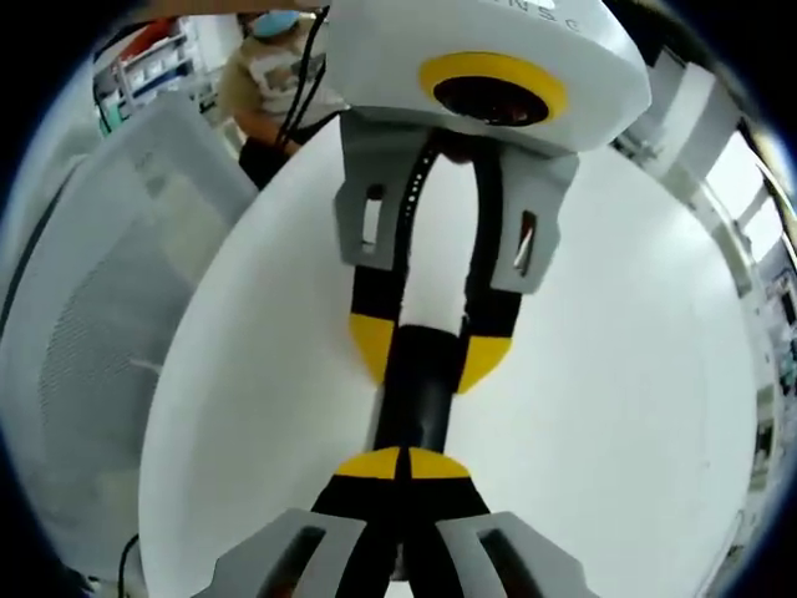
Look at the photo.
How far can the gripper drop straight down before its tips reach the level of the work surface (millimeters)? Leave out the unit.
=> 17
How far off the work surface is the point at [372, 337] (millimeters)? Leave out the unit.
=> 39
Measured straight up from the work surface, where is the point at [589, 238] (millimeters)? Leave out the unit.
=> 0
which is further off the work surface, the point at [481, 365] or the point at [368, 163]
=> point at [368, 163]
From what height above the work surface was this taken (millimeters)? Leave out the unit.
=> 155
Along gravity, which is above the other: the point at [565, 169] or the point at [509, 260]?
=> point at [565, 169]
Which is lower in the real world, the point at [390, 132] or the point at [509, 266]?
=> point at [509, 266]
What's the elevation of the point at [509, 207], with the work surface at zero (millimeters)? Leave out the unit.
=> 94
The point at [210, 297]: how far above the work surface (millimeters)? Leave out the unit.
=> 0
